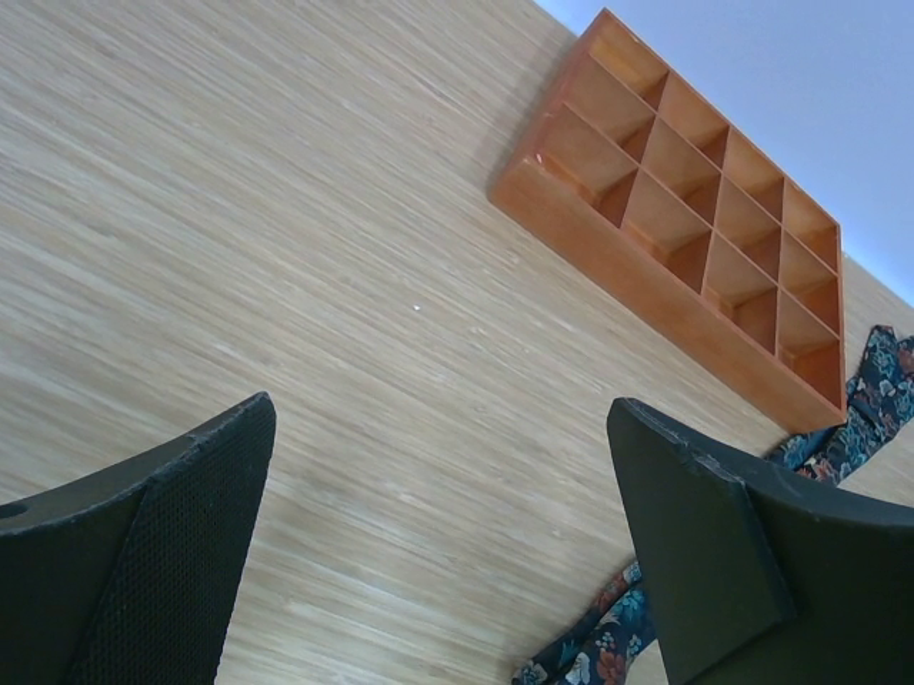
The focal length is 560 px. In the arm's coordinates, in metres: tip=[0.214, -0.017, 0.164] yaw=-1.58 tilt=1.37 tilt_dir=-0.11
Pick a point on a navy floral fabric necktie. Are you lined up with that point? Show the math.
Navy floral fabric necktie: pixel (594, 655)
Where the gripper would land if lowered vertically: (297, 509)
Offset right in the picture ~ 0.167 m
Offset up in the picture ~ -0.065 m
Picture right, in the arm's axes = (cos(yaw), sin(yaw)) = (cos(-1.58), sin(-1.58)) = (-0.009, -1.000)
Picture up, in the arm's axes = (-sin(yaw), cos(yaw)) = (1.000, -0.009)
Move = offset right * picture right + offset up * picture up = 0.167 * (-0.009, -1.000) + (-0.065) * (1.000, -0.009) = (-0.067, -0.166) m
Target = tip + move = (0.214, -0.017) + (-0.067, -0.166) = (0.147, -0.183) m
Length of the move = sqrt((-0.067)**2 + (-0.166)**2) = 0.179 m
Lined up (within 0.02 m)? 0.179 >= 0.02, so no
